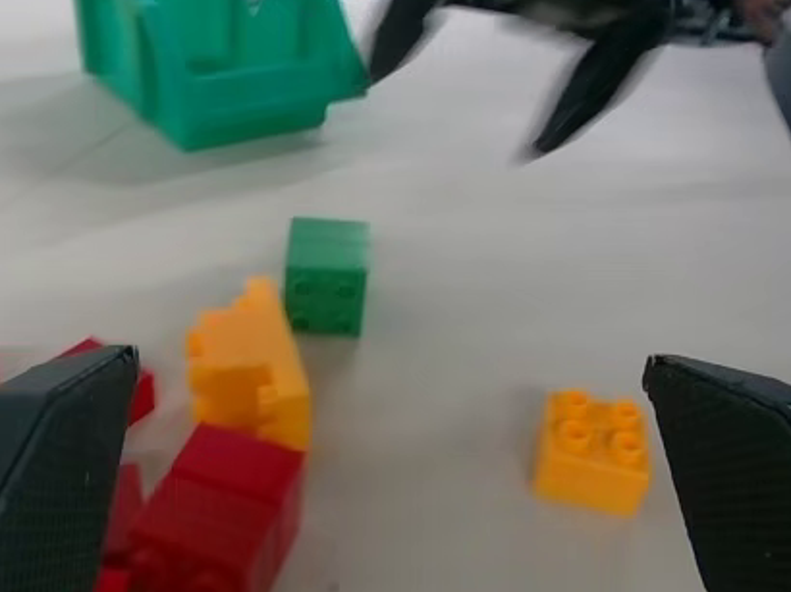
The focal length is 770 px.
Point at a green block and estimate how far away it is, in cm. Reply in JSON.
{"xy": [328, 249], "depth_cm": 28.7}
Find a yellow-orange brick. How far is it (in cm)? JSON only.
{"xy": [595, 465], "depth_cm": 21.6}
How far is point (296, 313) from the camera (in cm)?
28.5
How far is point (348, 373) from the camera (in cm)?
26.2
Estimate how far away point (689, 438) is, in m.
0.091
